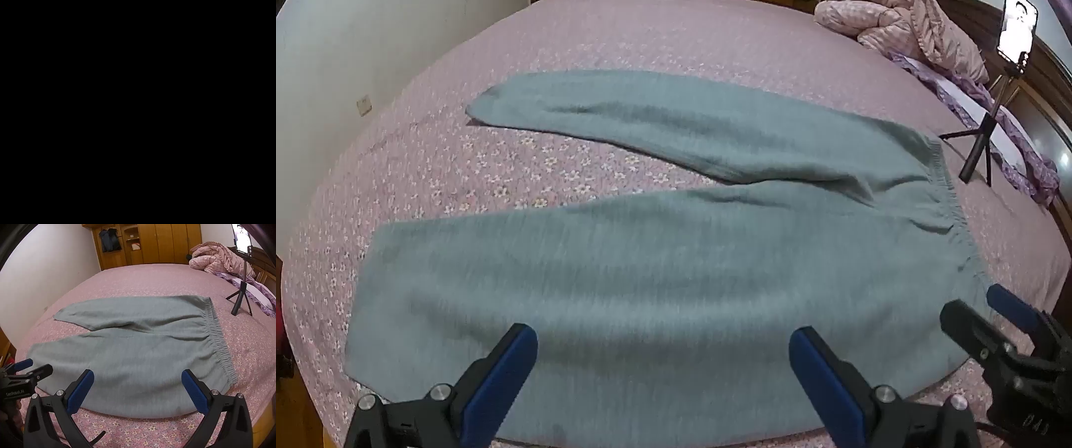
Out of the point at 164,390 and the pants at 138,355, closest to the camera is the point at 164,390.
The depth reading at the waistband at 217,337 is 192 mm.
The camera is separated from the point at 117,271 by 896 mm.
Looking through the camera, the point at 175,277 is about 539 mm away.
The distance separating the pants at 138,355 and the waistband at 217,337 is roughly 183 mm.
